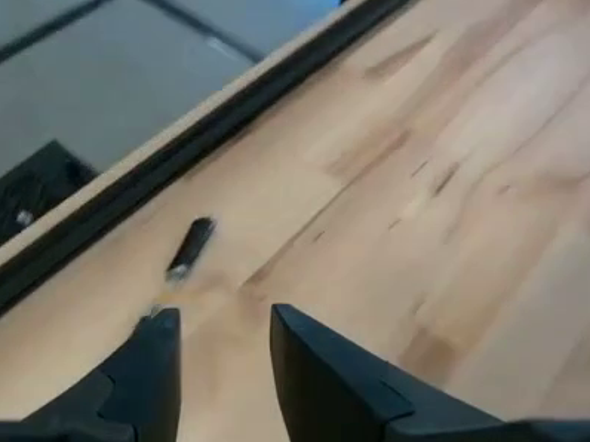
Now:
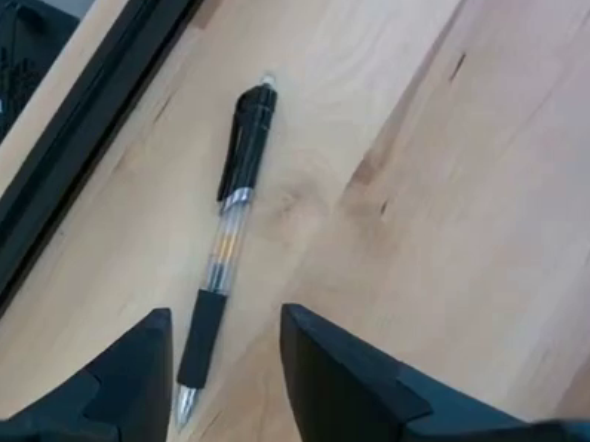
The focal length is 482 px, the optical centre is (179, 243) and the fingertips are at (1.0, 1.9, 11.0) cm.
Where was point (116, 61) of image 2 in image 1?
[121, 192]
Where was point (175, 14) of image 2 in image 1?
[168, 173]
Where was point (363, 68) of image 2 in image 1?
[267, 224]
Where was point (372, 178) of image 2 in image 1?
[259, 282]
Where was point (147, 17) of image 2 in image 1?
[150, 171]
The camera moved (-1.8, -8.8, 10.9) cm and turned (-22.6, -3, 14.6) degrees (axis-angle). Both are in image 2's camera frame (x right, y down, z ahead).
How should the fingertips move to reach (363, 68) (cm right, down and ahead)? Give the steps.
Match in image 1: (267, 224)
Lens distortion: small
Corrected for the turn = (267, 224) rotated by (22.6, 3, -14.6) degrees = (270, -9)
Parallax in x = 270 - 363 = -93 px
Pixels from centre = 270 - 179 = 91 px
Depth = (focal length × move right - pixels from centre × move ahead) / parallax = (482 × (-1.8) - 91 × 10.9) / (-93) = (-867.6 - 991.9) / (-93) = -1859.5 / (-93) = 20.0 cm
Right of the camera = (x - centre x) × depth / focal length = (363 - 179) × 20.0 / 482 = 7.6 cm
Down from the camera = (y - centre y) × depth / focal length = (68 - 243) × 20.0 / 482 = -7.3 cm
Offset = (right, down, depth) - fingertips = (7.6, -7.3, 20.0) - (1.0, 1.9, 11.0) = (6.6, -9.2, 9.0) cm
If I closed now, would that point be between the fingertips? no
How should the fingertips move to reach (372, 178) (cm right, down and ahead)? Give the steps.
Match in image 1: (259, 282)
Lens distortion: small
Corrected for the turn = (259, 282) rotated by (22.6, 3, -14.6) degrees = (273, 61)
Parallax in y = 61 - 178 = -117 px
Pixels from centre = 61 - 243 = -182 px
Depth = (focal length × move down - pixels from centre × move ahead) / parallax = (482 × (-8.8) - (-182) × 10.9) / (-117) = (-4241.6 - (-1983.8)) / (-117) = -2257.8 / (-117) = 19.3 cm
Right of the camera = (x - centre x) × depth / focal length = (372 - 179) × 19.3 / 482 = 7.7 cm
Down from the camera = (y - centre y) × depth / focal length = (178 - 243) × 19.3 / 482 = -2.6 cm
Offset = (right, down, depth) - fingertips = (7.7, -2.6, 19.3) - (1.0, 1.9, 11.0) = (6.7, -4.5, 8.3) cm
If I closed now, would that point be between the fingertips? no
